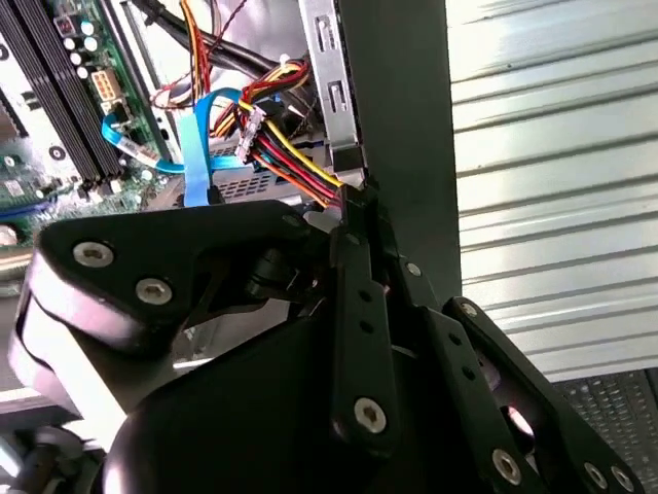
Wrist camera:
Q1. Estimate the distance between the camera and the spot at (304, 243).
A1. I'd estimate 114 mm.

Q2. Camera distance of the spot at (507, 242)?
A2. Estimated at 392 mm.

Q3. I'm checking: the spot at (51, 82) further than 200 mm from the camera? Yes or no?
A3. yes

